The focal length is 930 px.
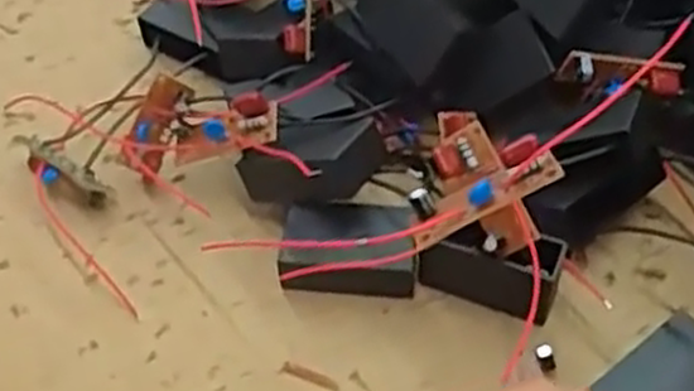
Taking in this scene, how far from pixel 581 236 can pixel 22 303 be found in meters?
0.200

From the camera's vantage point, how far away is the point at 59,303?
33.6cm

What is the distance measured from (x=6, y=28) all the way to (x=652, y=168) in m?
0.290

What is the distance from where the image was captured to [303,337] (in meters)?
0.327

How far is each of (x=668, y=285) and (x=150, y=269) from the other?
0.188 metres

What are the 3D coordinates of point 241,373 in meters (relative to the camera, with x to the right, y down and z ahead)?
(-0.035, 0.061, 0.315)

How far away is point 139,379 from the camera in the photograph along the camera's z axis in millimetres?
315

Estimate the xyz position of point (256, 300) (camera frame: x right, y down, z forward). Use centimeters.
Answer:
(-3.2, 3.8, 33.5)

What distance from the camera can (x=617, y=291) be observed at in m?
0.332

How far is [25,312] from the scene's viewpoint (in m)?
0.334

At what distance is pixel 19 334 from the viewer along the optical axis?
0.329 metres

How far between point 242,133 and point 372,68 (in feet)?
0.264

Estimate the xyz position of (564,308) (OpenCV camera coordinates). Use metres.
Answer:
(0.078, 0.040, 0.328)

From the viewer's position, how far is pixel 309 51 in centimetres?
37.3

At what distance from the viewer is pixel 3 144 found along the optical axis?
0.384 m

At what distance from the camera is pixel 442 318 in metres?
0.326

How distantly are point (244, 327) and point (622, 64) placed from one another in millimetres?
166

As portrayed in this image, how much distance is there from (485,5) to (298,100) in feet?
0.277
